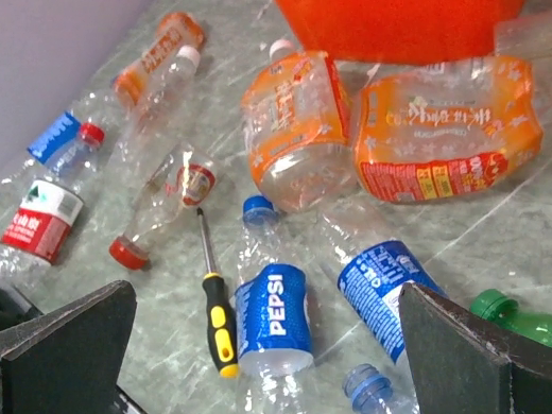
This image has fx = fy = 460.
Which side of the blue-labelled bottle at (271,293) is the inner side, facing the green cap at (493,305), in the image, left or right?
Right
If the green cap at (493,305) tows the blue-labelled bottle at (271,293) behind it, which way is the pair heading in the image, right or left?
Right
